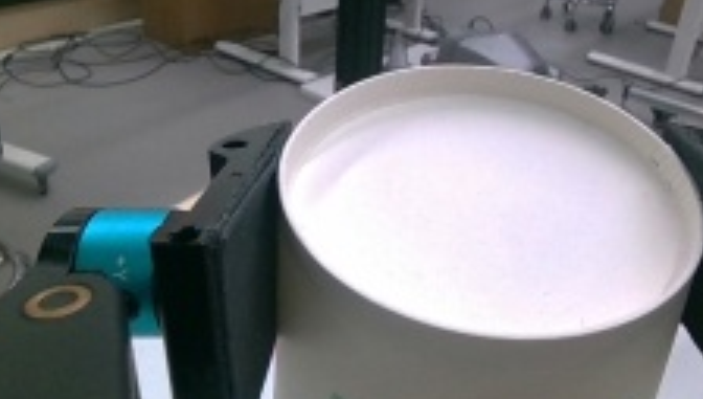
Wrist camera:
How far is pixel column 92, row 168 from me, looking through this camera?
185.9 cm

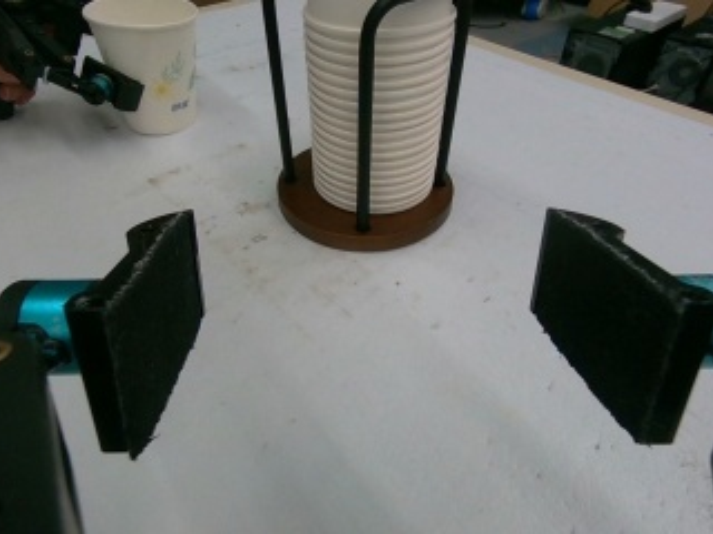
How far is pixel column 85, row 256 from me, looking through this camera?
25.8 cm

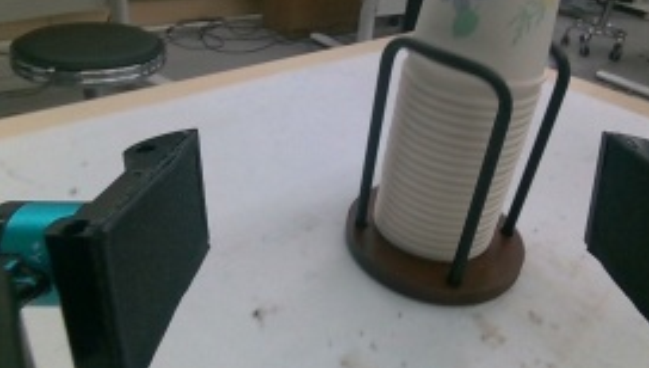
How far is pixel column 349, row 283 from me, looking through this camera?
28.6 cm

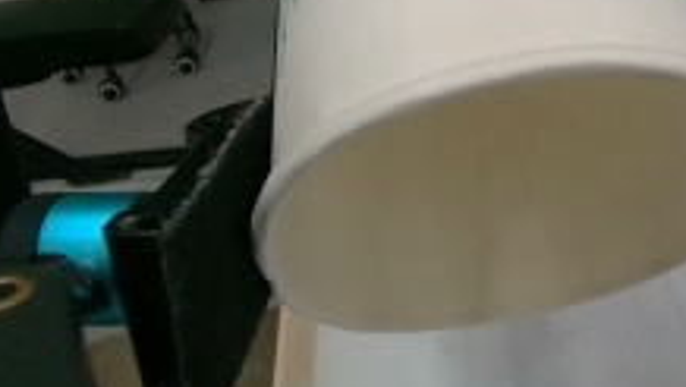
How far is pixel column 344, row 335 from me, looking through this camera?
25.2 cm

